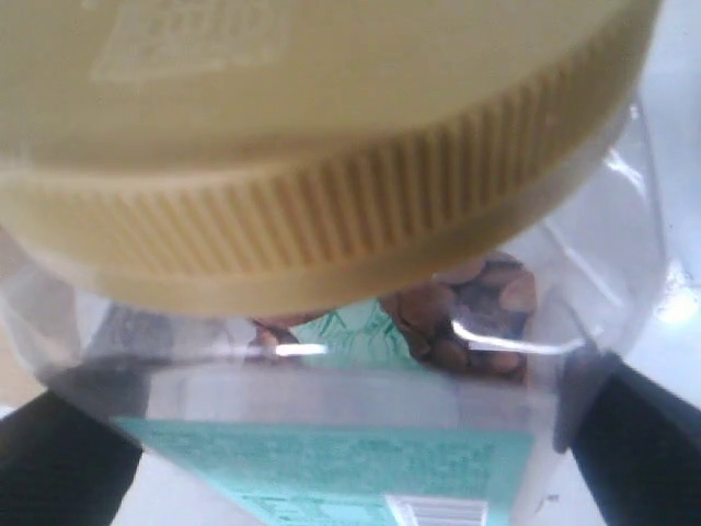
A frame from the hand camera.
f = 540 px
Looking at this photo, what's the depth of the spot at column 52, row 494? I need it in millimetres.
84 millimetres
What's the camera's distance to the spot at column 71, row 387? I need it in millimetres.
96 millimetres
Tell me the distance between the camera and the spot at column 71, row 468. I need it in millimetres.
90 millimetres
